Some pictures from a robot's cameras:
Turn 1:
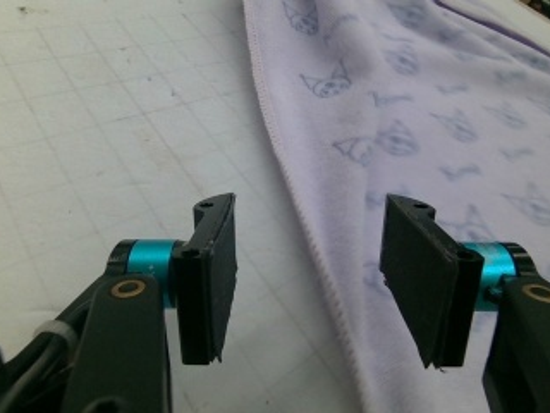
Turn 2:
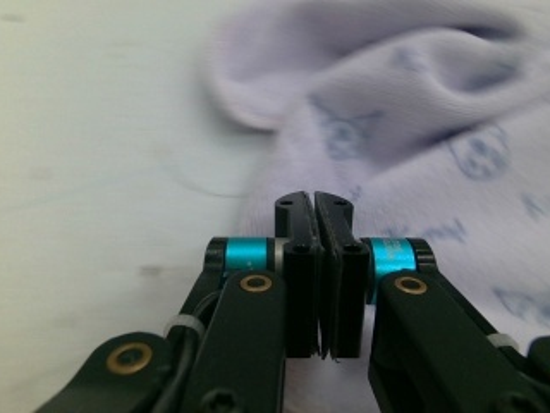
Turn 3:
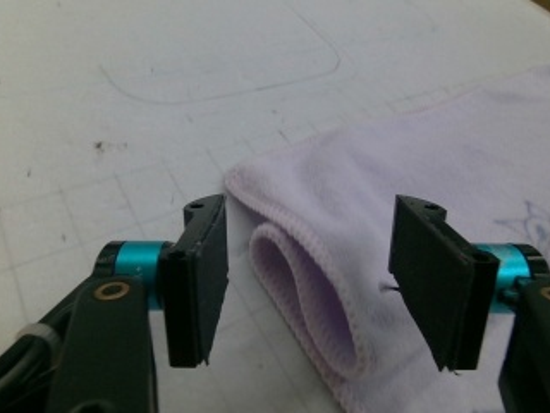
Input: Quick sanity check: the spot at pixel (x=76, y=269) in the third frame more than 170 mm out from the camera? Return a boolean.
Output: false
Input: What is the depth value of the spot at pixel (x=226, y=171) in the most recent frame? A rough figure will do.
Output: 159 mm
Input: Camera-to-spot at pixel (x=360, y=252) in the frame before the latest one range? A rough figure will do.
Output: 75 mm
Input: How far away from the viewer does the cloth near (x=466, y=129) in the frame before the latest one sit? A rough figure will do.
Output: 144 mm
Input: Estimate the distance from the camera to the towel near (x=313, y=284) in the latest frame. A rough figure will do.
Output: 107 mm
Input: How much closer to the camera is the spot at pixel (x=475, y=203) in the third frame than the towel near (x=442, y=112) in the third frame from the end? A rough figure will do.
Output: 59 mm
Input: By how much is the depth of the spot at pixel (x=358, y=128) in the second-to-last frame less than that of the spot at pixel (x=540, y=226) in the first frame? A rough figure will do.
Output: 53 mm
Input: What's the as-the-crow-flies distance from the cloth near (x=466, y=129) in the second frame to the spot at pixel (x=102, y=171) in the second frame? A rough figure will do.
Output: 139 mm
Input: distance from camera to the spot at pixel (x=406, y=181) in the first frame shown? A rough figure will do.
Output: 184 mm
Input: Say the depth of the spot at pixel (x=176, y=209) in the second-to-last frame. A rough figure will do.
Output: 133 mm
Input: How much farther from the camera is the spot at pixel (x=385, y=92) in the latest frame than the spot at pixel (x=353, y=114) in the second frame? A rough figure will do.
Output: 91 mm
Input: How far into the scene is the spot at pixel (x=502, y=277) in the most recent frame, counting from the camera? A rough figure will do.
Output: 74 mm
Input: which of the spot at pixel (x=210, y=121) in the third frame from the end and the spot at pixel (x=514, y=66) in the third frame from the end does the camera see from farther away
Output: the spot at pixel (x=514, y=66) in the third frame from the end
